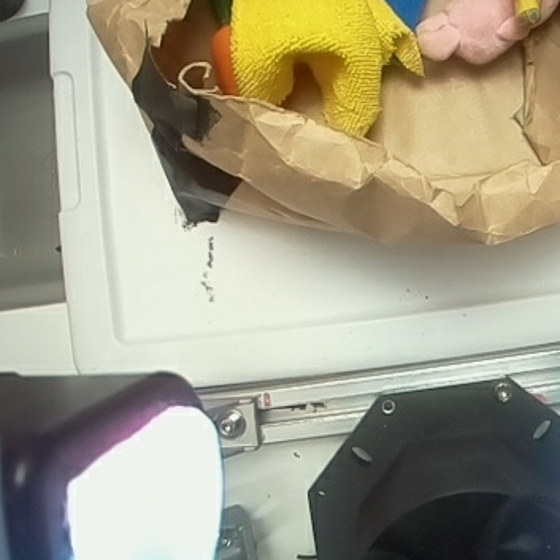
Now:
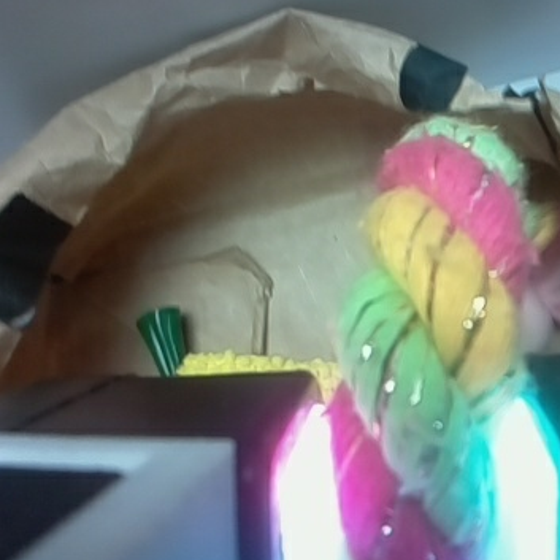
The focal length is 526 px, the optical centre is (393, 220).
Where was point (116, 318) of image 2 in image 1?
out of view
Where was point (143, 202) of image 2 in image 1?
out of view
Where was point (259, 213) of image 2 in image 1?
out of view
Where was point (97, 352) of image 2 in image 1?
out of view
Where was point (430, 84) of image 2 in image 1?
out of view
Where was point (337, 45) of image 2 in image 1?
out of view
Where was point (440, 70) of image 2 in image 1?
out of view
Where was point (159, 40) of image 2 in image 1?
out of view
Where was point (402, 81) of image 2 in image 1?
out of view
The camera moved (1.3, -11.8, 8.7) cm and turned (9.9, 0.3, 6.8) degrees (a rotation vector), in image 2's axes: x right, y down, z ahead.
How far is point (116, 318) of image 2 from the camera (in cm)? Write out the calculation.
Match in image 1: out of view, so can't triangulate
Depth ≈ 22.0 cm
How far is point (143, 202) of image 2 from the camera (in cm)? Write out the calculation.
Match in image 1: out of view, so can't triangulate
Depth ≈ 21.7 cm
